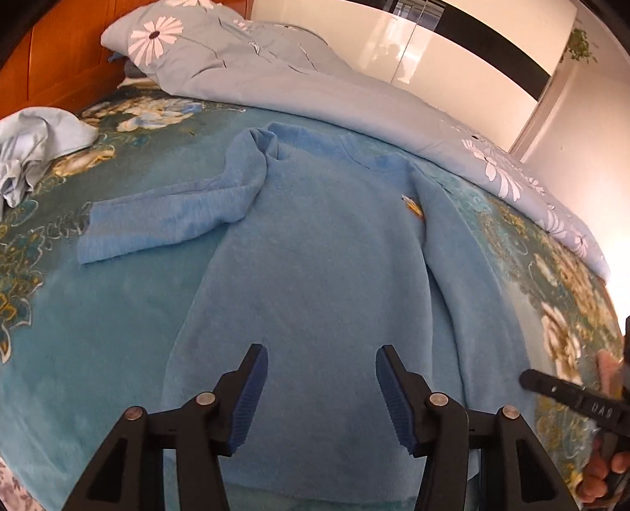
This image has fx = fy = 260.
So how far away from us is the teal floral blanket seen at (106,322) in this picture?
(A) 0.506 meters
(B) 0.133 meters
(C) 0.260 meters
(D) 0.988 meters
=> (B)
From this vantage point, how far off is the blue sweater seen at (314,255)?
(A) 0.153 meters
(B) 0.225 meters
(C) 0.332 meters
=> (B)
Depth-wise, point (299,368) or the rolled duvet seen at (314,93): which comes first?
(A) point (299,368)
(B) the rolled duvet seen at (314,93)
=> (A)
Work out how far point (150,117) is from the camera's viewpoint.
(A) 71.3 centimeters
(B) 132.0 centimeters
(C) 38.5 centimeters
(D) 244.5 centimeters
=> (C)
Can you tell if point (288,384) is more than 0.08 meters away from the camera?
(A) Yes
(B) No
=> (A)
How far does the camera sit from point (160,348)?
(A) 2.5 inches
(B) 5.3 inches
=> (B)
